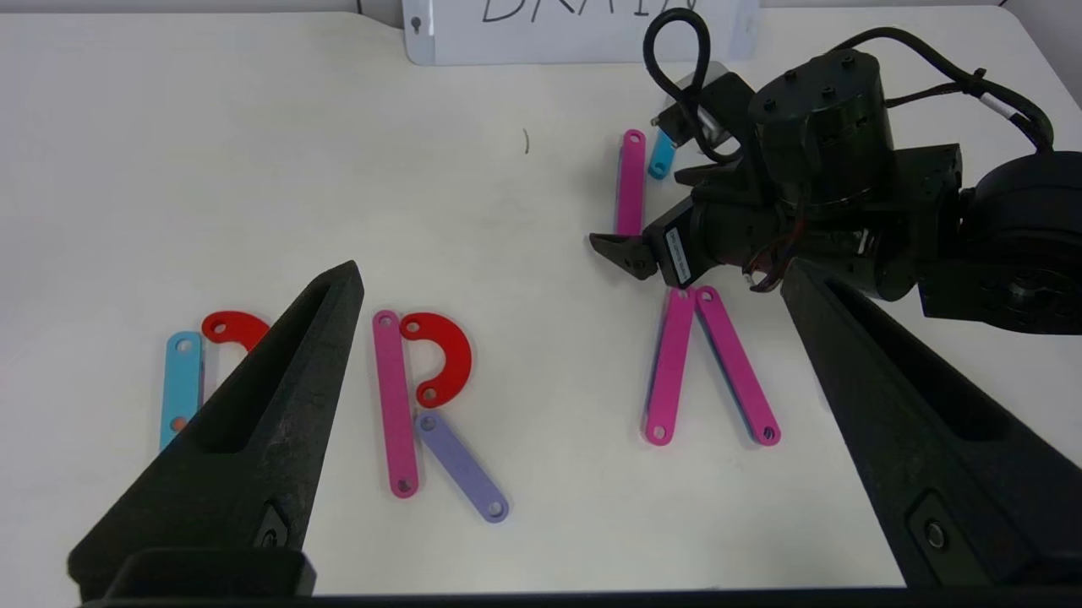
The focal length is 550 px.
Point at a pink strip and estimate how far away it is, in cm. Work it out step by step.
Location: (385, 322)
Edges: (384, 310), (405, 497)
Apparent span = sqrt((405 - 384)^2 + (497 - 310)^2) = 188 px
Actual span: about 12.9 cm
Depth = focal length * actual span / apparent span = 550 * 12.9 / 188 = 37.7 cm
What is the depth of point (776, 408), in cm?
42.2
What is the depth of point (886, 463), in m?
0.09
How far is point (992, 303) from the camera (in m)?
0.28
